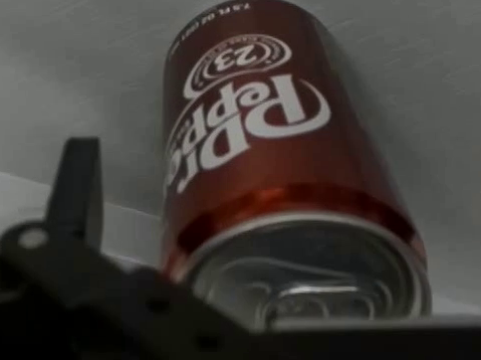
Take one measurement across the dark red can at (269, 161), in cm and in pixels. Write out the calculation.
Actual size ≈ 4.9 cm
Endpoints: (165, 168), (378, 154)
Size in pixels = √((378 - 165)² + (168 - 154)²) = 213 px
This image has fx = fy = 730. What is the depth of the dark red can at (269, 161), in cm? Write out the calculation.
Distance from the camera = focal length × actual size / size in pixels = 730 × 4.9 / 213 = 16.8 cm
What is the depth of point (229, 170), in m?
0.153
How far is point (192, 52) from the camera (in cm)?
20.8
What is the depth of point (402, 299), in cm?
14.5
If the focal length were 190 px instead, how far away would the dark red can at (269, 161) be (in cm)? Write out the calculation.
Distance from the camera = focal length × actual size / size in pixels = 190 × 4.9 / 213 = 4.4 cm
